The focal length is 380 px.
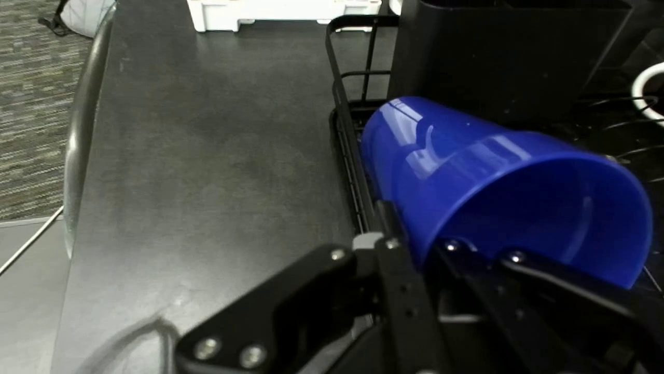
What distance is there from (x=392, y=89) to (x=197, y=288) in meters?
0.212

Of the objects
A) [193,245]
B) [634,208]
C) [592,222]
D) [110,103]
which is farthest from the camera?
[110,103]

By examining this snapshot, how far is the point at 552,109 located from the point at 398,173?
0.687 ft

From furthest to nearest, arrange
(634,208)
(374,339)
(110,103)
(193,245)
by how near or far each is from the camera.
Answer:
(110,103) → (193,245) → (634,208) → (374,339)

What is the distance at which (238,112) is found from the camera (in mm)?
385

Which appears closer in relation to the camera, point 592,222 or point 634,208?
point 634,208

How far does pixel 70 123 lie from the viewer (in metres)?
0.473

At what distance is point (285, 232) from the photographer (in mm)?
311

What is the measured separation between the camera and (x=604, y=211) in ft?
0.526

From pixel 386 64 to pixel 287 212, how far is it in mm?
239

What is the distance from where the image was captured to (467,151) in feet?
0.457

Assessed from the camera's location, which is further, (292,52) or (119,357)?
(292,52)

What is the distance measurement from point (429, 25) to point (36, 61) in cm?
209.8

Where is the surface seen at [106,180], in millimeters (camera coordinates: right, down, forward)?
(-192, -6, 324)

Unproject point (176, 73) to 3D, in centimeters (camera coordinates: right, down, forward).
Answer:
(-16.9, -12.4, 41.2)

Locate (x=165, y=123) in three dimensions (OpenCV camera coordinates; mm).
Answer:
(-162, -62, 368)

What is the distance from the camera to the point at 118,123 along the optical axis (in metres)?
0.362

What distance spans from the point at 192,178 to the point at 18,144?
61.08 inches

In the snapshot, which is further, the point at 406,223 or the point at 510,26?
the point at 510,26

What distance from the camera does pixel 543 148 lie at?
12.9 cm

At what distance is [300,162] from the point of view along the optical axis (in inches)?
13.99

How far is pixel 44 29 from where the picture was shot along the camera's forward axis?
186.5cm

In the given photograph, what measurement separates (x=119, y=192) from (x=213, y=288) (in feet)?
0.395
